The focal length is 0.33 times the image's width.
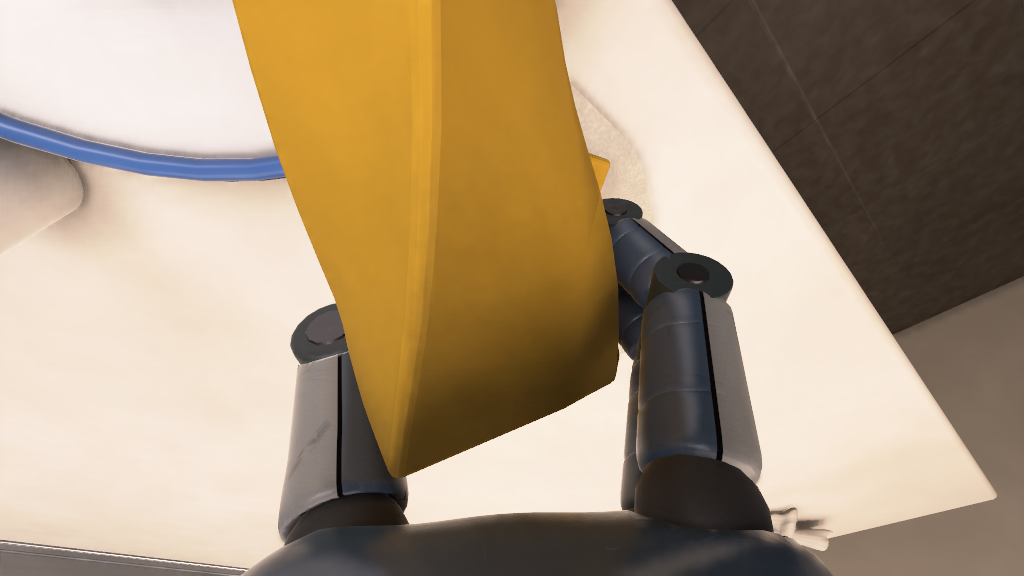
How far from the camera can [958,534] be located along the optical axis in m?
1.356

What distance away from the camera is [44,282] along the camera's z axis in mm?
275

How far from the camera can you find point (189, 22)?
0.552 ft

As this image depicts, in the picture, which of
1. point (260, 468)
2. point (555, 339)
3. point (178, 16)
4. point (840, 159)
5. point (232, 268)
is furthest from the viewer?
point (840, 159)

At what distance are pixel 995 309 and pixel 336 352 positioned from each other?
2538mm

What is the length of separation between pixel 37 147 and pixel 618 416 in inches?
19.55

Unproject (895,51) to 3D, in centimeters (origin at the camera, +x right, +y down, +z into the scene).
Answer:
(100.5, -62.0, 97.1)

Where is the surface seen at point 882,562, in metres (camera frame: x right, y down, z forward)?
(1.457, 1.080, 1.458)

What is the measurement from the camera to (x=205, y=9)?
0.166 meters

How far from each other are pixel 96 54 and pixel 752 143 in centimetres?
34.5

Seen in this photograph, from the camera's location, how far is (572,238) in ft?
0.200

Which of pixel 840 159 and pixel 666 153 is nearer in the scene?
pixel 666 153

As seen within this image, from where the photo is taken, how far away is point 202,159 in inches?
7.79

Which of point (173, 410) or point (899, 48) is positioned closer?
point (173, 410)

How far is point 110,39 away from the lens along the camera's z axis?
0.168 m

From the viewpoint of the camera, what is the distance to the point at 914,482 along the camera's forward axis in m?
0.625

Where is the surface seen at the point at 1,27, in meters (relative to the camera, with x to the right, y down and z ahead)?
(-0.225, -0.115, 0.163)

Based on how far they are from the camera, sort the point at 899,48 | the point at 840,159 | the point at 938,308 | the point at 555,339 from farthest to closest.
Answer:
1. the point at 938,308
2. the point at 840,159
3. the point at 899,48
4. the point at 555,339

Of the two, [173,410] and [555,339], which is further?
[173,410]

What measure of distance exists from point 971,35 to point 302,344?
1646 mm

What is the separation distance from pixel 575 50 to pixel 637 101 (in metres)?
0.045

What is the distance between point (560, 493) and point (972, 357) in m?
2.061

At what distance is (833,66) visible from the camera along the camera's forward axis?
989mm
